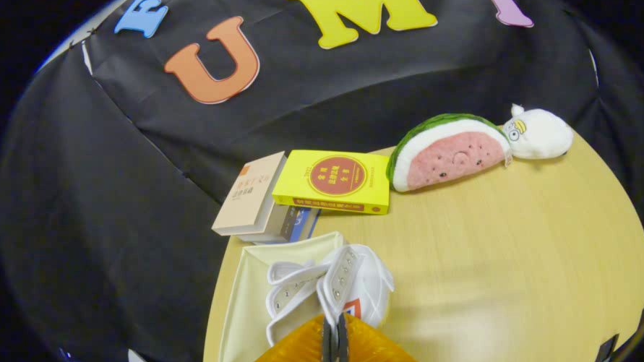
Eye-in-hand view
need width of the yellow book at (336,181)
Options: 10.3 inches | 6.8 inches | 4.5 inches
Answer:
10.3 inches
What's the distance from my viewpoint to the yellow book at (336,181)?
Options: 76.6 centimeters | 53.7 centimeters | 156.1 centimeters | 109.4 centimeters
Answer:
53.7 centimeters
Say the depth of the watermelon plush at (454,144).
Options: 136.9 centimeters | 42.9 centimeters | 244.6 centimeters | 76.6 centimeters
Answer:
42.9 centimeters
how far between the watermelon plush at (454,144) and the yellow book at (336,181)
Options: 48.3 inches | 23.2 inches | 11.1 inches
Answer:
11.1 inches
